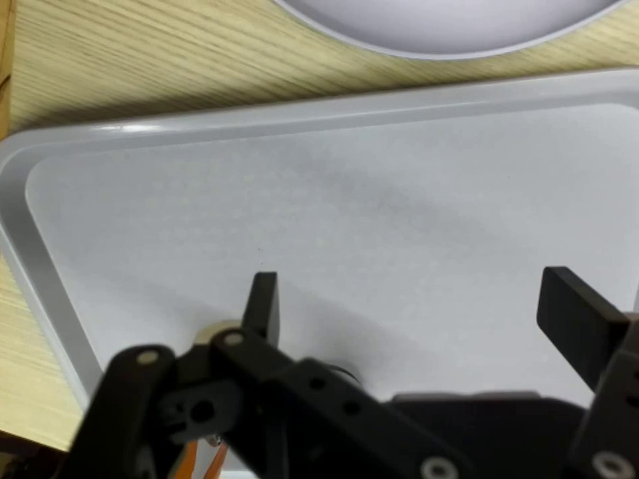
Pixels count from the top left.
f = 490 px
distance from camera to the gray tray @ (353,193): 11.2 inches
depth to the point at (8,460): 65.1 inches
viewer distance to the point at (56,79): 10.7 inches
the point at (513,388) camera range: 13.6 inches
